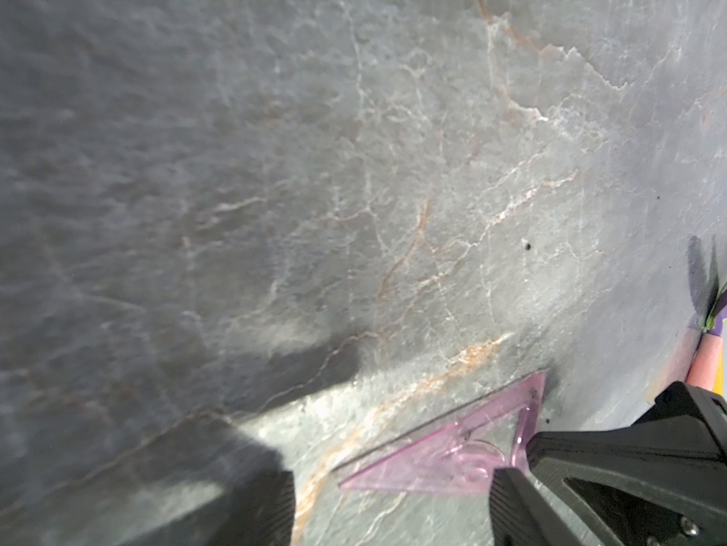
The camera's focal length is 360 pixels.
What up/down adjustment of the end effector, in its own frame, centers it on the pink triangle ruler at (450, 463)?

Down 1.6 inches.

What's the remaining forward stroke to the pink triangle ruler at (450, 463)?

About 1.5 inches.

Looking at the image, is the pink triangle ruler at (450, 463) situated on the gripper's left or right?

right

